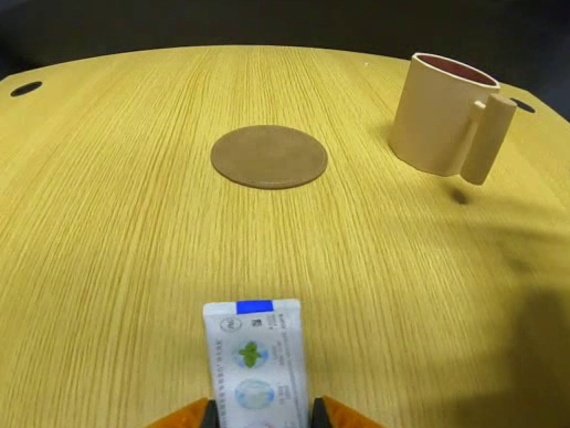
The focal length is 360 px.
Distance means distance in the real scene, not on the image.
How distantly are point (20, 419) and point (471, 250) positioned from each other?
287 millimetres

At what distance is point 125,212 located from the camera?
0.209 metres

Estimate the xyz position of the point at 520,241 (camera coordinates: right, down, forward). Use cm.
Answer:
(18.1, 1.7, 22.4)

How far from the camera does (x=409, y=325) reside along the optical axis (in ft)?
0.547

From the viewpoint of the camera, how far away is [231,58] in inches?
18.06

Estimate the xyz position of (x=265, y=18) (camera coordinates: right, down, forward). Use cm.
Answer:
(-2.7, -36.0, 48.0)

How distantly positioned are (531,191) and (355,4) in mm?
419

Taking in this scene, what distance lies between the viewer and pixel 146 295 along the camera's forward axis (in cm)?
16.5

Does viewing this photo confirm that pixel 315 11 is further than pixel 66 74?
Yes

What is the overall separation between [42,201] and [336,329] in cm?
22.2

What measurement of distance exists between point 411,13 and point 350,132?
37.6 centimetres

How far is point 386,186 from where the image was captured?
253 mm

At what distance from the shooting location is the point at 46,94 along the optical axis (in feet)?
1.192

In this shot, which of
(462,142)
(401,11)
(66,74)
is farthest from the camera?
(401,11)

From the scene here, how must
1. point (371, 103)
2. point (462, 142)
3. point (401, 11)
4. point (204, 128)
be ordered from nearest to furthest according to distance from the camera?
1. point (462, 142)
2. point (204, 128)
3. point (371, 103)
4. point (401, 11)

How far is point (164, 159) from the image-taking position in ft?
0.837

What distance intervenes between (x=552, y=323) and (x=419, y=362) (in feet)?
0.373

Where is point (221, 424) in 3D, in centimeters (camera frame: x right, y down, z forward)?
(-2.4, 8.9, 10.8)

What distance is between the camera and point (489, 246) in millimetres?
217

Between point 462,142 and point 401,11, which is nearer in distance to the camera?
point 462,142

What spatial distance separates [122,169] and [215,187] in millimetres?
79

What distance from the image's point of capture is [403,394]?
5.40 inches

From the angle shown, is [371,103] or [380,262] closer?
[380,262]
